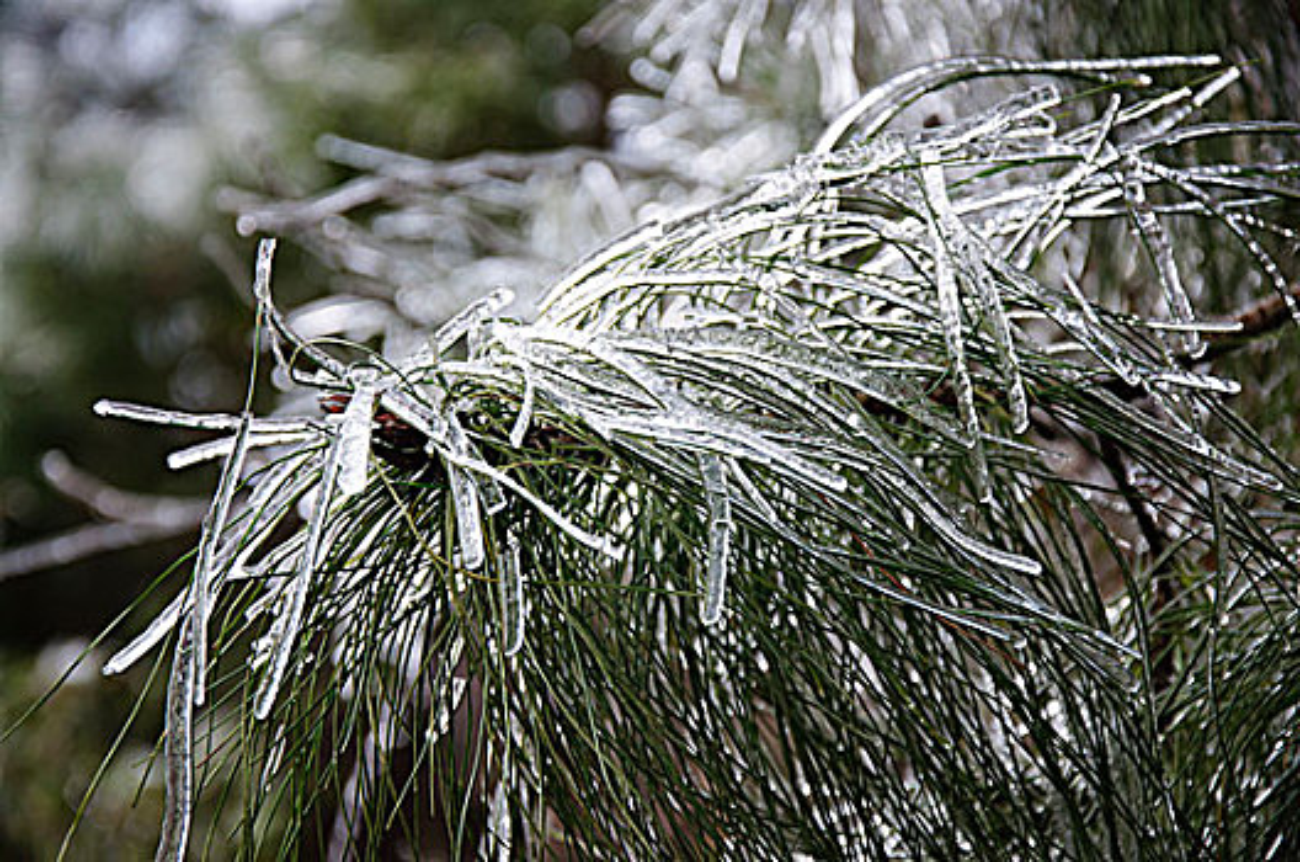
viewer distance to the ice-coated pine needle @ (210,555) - 471 millimeters
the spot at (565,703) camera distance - 556 millimeters
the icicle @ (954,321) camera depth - 525 millimeters
